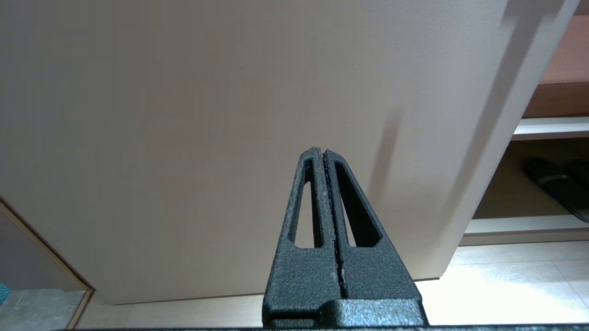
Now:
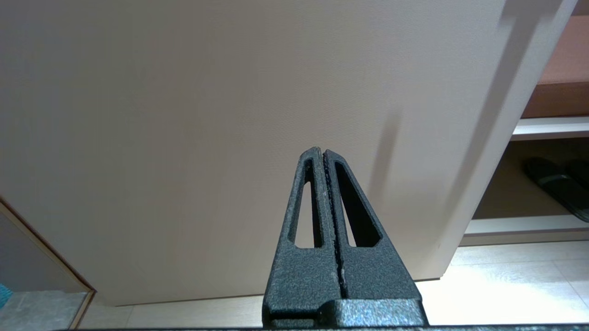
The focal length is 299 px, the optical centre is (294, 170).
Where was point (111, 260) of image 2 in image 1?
[110, 259]
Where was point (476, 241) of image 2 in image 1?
[476, 240]
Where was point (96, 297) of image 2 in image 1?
[95, 295]
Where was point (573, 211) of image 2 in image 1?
[573, 211]
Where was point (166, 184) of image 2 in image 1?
[166, 183]
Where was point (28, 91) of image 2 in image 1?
[27, 89]
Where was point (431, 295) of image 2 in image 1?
[430, 295]
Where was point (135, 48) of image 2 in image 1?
[135, 47]
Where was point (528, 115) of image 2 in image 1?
[529, 115]
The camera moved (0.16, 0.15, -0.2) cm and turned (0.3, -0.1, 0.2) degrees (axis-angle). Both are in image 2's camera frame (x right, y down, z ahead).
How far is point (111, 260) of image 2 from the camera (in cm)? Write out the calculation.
Same point in image 1: (110, 259)
Lens distortion: small
Without the rotation = (110, 259) rotated by (-0.3, 0.1, -0.2) degrees = (111, 261)
Parallax in y = 261 - 260 = 1 px, too small to triangulate
Depth ~ 67.8 cm
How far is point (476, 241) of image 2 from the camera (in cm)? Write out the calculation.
Same point in image 1: (476, 240)
Lens distortion: small
Without the rotation = (476, 240) rotated by (-0.3, 0.1, -0.2) degrees = (477, 241)
Parallax in x = 477 - 476 = 1 px, too small to triangulate
Depth ~ 89.1 cm
